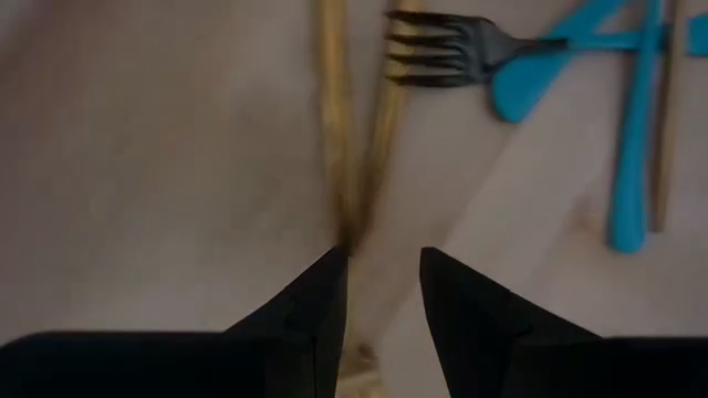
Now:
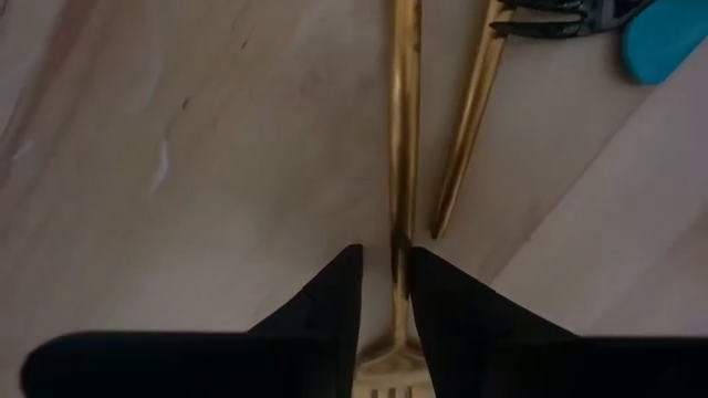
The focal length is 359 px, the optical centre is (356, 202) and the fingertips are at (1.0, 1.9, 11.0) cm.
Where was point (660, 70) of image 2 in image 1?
[521, 111]
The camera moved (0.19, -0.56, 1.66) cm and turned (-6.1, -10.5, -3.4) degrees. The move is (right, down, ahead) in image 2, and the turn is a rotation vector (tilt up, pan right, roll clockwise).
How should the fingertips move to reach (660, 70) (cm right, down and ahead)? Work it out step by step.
Match in image 1: (521, 111)
Lens distortion: small, but the shift is too small to rely on once the turn is undone
Depth by eye ≈ 9.1 cm
Right of the camera = (x − centre x) × depth / focal length = (660 − 356) × 9.1 / 359 = 7.7 cm
Down from the camera = (y − centre y) × depth / focal length = (70 − 202) × 9.1 / 359 = -3.3 cm
Offset = (right, down, depth) − fingertips = (7.7, -3.3, 9.1) − (1.0, 1.9, 11.0) = (6.7, -5.2, -1.9) cm
Between the fingers? no
